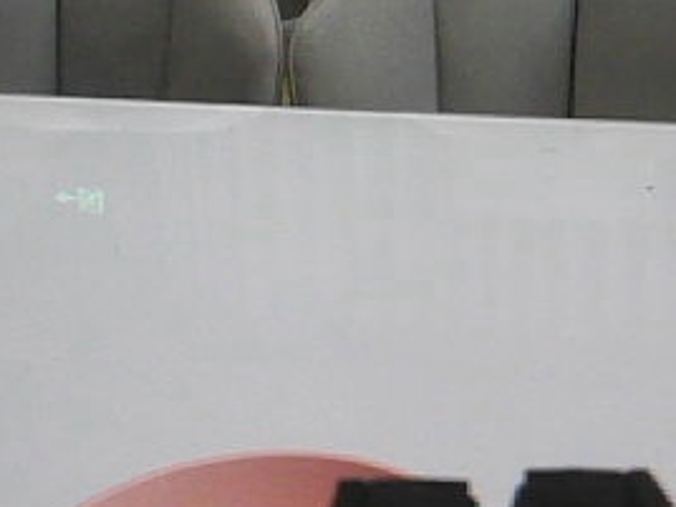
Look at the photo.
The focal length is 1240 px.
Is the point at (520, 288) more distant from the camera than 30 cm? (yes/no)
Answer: Yes
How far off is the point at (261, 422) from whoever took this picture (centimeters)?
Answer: 51.7
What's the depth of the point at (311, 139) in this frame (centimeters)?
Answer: 85.4
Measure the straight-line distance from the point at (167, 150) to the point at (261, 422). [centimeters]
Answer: 36.5
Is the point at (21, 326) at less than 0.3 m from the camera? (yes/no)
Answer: No
